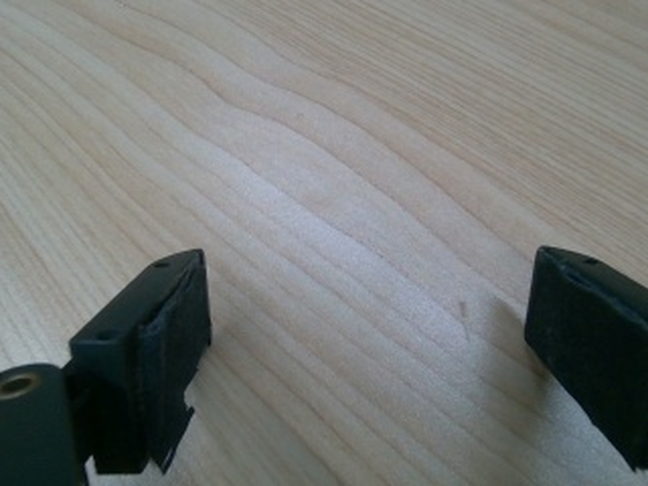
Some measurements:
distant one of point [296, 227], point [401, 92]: Point [401, 92].
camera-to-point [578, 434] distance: 94 millimeters.
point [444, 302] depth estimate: 109 millimeters.
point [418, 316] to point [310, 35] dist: 110 millimeters.
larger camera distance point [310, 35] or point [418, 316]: Point [310, 35].
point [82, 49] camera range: 154 millimeters.
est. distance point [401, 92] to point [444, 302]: 74 millimeters.
